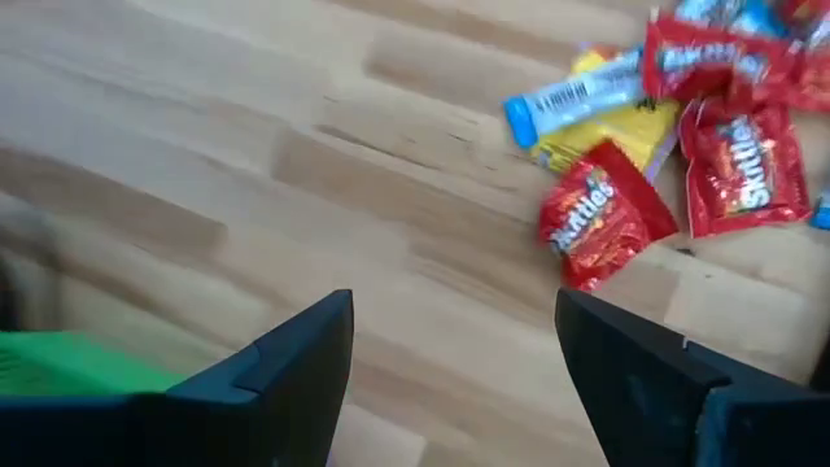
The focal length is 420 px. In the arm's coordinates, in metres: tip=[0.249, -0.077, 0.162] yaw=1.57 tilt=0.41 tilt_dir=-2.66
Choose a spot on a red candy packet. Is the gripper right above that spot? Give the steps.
Red candy packet: pixel (603, 215)
Where the gripper would land: (490, 262)
Error right in the picture: about 0.070 m
Error up in the picture: about 0.031 m
Picture right, in the arm's axes = (cos(yaw), sin(yaw)) = (cos(1.57), sin(1.57)) = (0.001, 1.000)
Picture up, in the arm's axes = (-sin(yaw), cos(yaw)) = (-1.000, 0.001)
Move = error right * picture right + error up * picture up = 0.070 * (0.001, 1.000) + 0.031 * (-1.000, 0.001) = (-0.031, 0.070) m
Target = tip + move = (0.249, -0.077) + (-0.031, 0.070) = (0.218, -0.007) m
Distance to move = sqrt((-0.031)^2 + 0.070^2) = 0.077 m
Lined up (within 0.02 m)? 0.077 >= 0.02, so no
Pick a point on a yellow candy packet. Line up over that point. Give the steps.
Yellow candy packet: pixel (636, 125)
Where the gripper would land: (490, 262)
Error right in the picture: about 0.089 m
Error up in the picture: about 0.087 m
Picture right, in the arm's axes = (cos(yaw), sin(yaw)) = (cos(1.57), sin(1.57)) = (0.001, 1.000)
Picture up, in the arm's axes = (-sin(yaw), cos(yaw)) = (-1.000, 0.001)
Move = error right * picture right + error up * picture up = 0.089 * (0.001, 1.000) + 0.087 * (-1.000, 0.001) = (-0.087, 0.089) m
Target = tip + move = (0.249, -0.077) + (-0.087, 0.089) = (0.162, 0.012) m
Distance to move = sqrt((-0.087)^2 + 0.089^2) = 0.124 m
Lined up to begin with (within 0.02 m)? 0.124 >= 0.02, so no
